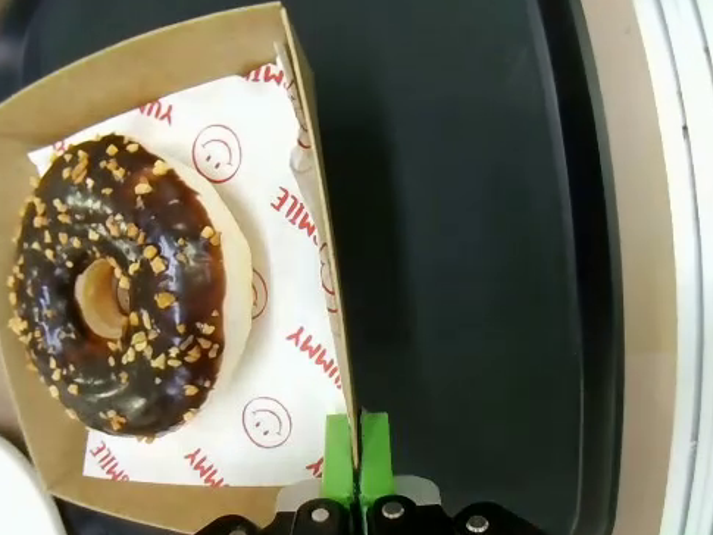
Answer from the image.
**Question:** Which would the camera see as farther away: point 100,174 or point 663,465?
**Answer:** point 663,465

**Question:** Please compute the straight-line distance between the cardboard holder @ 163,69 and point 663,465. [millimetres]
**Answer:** 235 mm

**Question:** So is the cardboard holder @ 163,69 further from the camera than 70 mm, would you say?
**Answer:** yep

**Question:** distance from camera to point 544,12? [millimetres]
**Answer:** 180 mm

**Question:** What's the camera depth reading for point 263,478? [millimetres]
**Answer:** 161 mm

